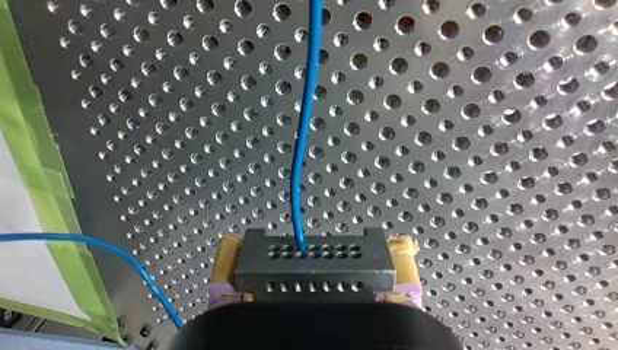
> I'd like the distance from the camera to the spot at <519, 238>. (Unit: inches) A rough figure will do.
The depth is 11 inches.
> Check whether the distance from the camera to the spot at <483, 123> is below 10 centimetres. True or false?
false
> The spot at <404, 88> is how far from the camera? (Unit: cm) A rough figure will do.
Maybe 23 centimetres.
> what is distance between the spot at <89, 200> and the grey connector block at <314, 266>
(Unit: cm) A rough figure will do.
Somewhere around 29 centimetres.
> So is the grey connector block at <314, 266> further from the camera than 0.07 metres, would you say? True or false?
true
